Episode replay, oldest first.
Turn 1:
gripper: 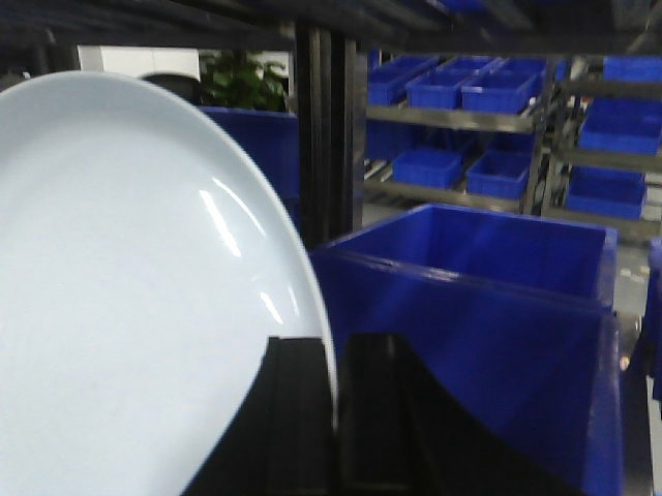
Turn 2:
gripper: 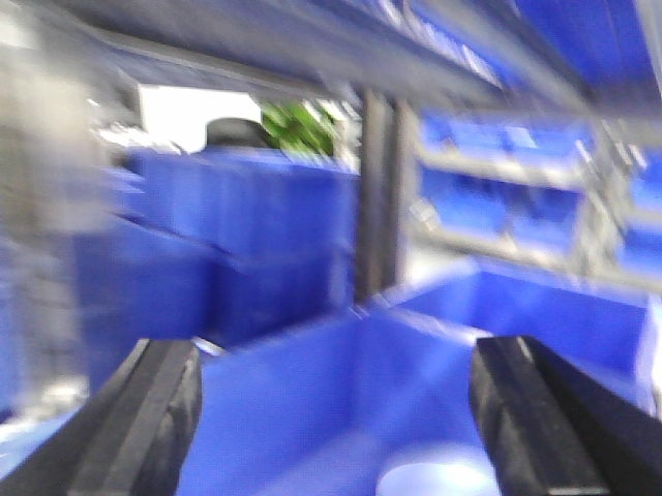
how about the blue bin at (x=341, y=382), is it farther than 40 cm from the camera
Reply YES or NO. YES.
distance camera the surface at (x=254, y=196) About 84.7 cm.
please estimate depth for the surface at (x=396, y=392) About 65.5 cm.
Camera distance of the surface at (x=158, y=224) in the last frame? About 94.5 cm.
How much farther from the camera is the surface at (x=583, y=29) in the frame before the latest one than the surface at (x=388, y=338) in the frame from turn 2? 16.9 cm.
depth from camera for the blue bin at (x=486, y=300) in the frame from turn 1 About 53.6 cm.
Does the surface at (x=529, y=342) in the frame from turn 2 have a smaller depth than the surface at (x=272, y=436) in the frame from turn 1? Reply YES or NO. NO.
